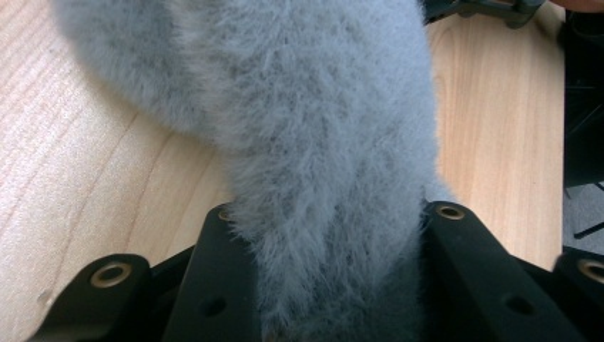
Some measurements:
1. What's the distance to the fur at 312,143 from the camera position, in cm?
Roughly 6.7 cm.
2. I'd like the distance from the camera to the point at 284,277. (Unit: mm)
Roughly 65 mm.
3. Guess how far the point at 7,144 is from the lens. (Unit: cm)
Roughly 9.3 cm.
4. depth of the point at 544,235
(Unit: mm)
Roughly 190 mm.
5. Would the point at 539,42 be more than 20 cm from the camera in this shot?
Yes.
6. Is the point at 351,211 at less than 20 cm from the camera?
Yes.
